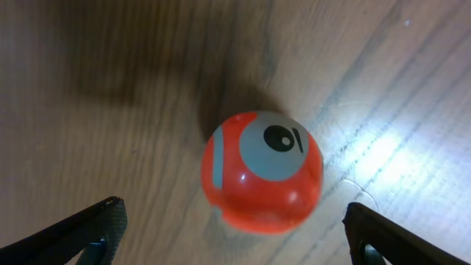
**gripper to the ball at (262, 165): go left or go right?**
right

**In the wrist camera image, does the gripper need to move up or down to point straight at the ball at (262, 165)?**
up

